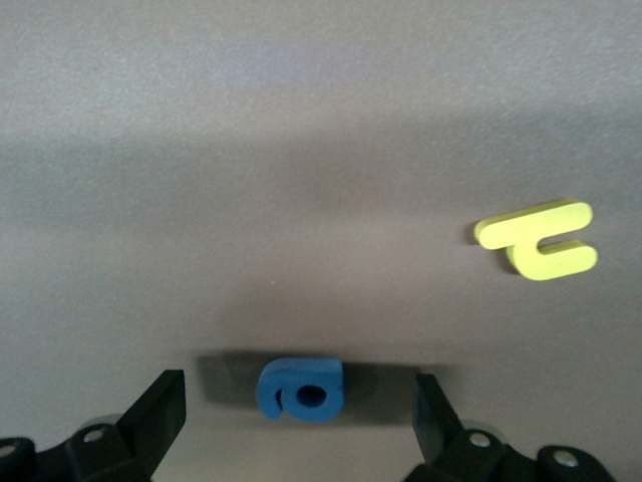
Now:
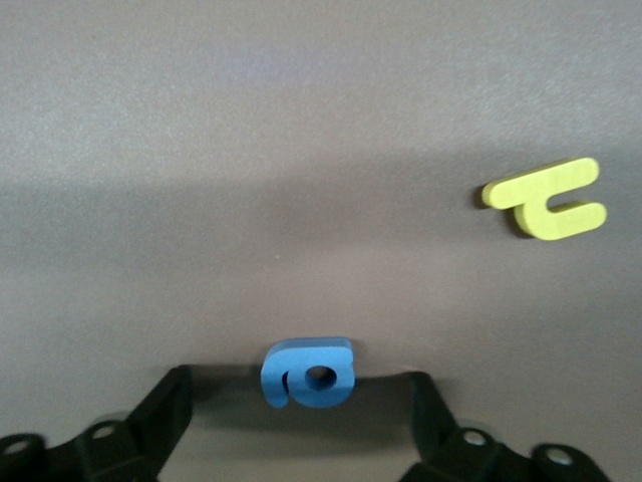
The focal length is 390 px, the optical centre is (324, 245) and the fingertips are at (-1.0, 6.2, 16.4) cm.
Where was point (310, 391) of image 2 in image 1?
[302, 407]
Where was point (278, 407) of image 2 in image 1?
[273, 417]
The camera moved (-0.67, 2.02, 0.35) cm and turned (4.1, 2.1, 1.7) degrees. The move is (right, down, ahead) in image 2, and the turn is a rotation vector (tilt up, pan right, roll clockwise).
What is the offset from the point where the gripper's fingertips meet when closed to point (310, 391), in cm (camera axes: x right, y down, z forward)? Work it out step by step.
In image 1: (302, 407)
Lens distortion: small
With the camera's turn undone = (302, 407) rotated by (-4.1, -2.1, -1.7) degrees = (292, 442)
Parallax in y = 442 − 391 = 51 px
Pixels from centre = 442 − 245 = 197 px
Depth = (focal length × move down − pixels from centre × move ahead) / parallax = (390 × 2.02 − 197 × 0.35) / 51 = (787.8 − 68.95) / 51 = 718.85 / 51 = 14.1 cm
Right of the camera = (x − centre x) × depth / focal length = (310 − 324) × 14.1 / 390 = -0.5 cm
Down from the camera = (y − centre y) × depth / focal length = (391 − 245) × 14.1 / 390 = 5.3 cm
Offset = (right, down, depth) − fingertips = (-0.5, 5.3, 14.1) − (-1.0, 6.2, 16.4) = (0.5, -0.9, -2.3) cm
Between the fingers? maybe
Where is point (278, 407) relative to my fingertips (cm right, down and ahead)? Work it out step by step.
In image 1: (273, 417)
Lens distortion: small
With the camera's turn undone = (273, 417) rotated by (-4.1, -2.1, -1.7) degrees = (262, 454)
Parallax in y = 454 − 407 = 47 px
Pixels from centre = 454 − 245 = 209 px
Depth = (focal length × move down − pixels from centre × move ahead) / parallax = (390 × 2.02 − 209 × 0.35) / 47 = (787.8 − 73.15) / 47 = 714.65 / 47 = 15.2 cm
Right of the camera = (x − centre x) × depth / focal length = (278 − 324) × 15.2 / 390 = -1.8 cm
Down from the camera = (y − centre y) × depth / focal length = (407 − 245) × 15.2 / 390 = 6.3 cm
Offset = (right, down, depth) − fingertips = (-1.8, 6.3, 15.2) − (-1.0, 6.2, 16.4) = (-0.8, 0.1, -1.2) cm
Between the fingers? yes
